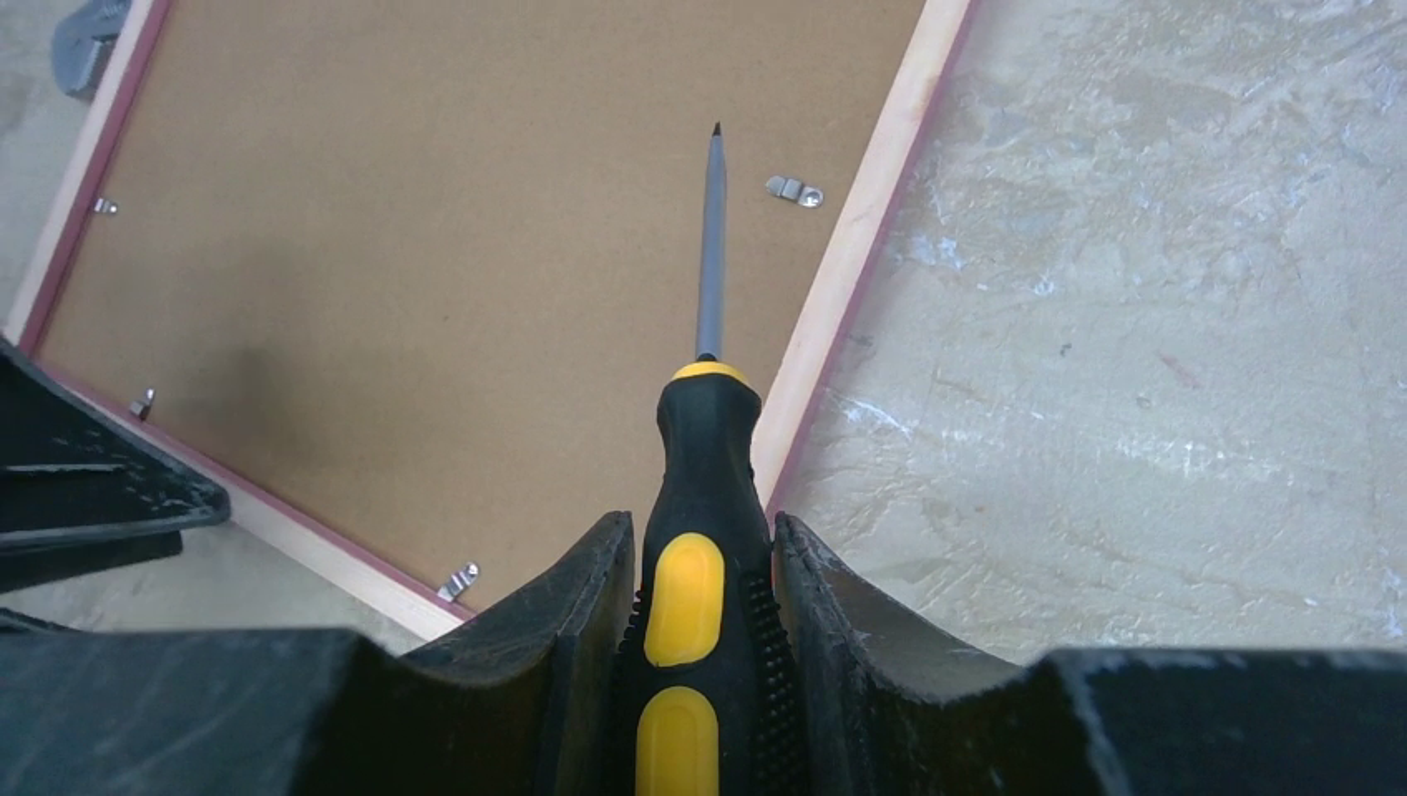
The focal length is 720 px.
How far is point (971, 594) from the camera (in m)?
0.252
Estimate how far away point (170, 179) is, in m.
0.397
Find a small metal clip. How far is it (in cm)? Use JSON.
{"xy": [788, 189], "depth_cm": 27.9}
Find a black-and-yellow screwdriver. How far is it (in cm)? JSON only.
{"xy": [710, 738], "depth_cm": 9.5}
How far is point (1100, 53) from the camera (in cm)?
25.9
